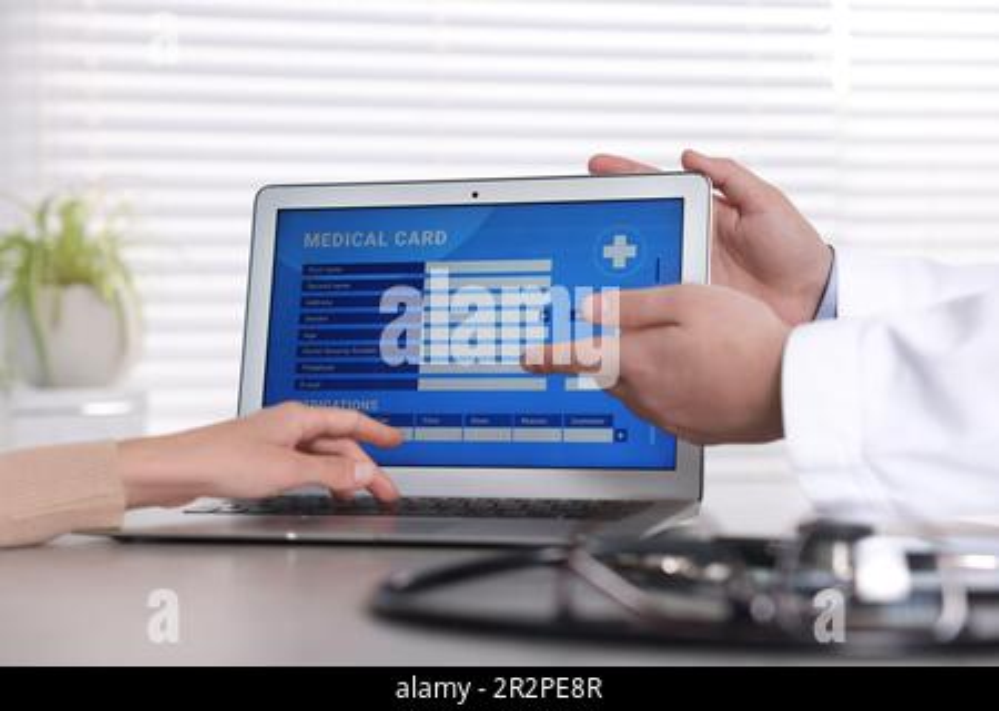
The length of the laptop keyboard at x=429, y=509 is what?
0.26 m
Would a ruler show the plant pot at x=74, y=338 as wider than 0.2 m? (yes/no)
no
